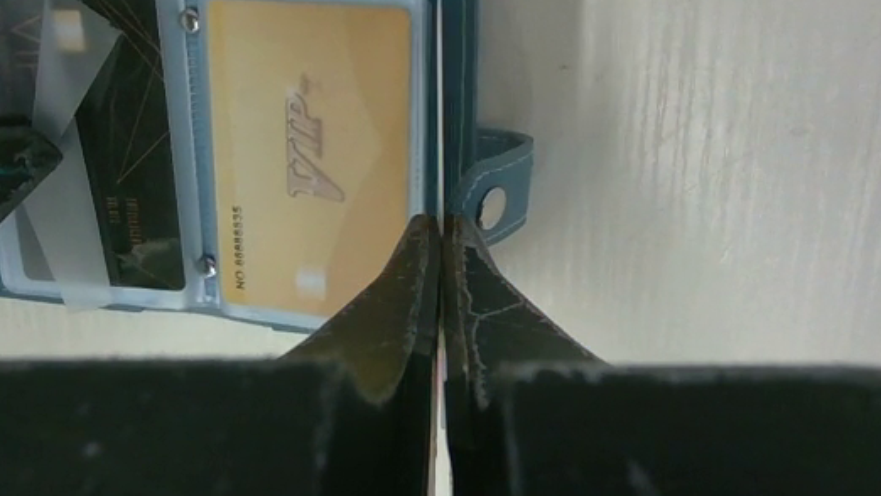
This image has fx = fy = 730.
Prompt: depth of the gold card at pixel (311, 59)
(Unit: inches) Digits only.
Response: 7.3

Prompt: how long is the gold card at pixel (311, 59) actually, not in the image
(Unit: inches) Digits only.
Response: 3.4

